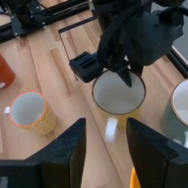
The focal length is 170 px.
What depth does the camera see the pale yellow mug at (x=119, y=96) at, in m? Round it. 0.30 meters
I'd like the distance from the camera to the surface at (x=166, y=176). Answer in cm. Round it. 6 centimeters
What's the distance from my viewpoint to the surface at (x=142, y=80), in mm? 299 millimeters
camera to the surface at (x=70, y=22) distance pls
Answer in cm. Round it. 64 centimeters
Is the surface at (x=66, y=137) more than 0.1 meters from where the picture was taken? nope
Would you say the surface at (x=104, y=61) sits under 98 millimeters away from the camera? nope
